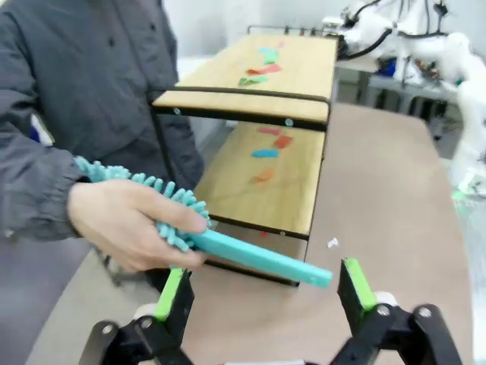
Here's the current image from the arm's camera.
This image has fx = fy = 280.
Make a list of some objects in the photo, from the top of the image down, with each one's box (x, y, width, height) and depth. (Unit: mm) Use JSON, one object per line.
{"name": "green paper scrap", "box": [264, 49, 15, 16], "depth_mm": 417}
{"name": "red paper scrap", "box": [247, 64, 34, 11], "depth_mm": 371}
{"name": "green paper scrap", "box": [238, 75, 30, 11], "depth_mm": 336}
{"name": "red paper scrap", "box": [273, 135, 20, 14], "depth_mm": 545}
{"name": "orange paper scrap", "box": [254, 168, 20, 14], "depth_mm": 475}

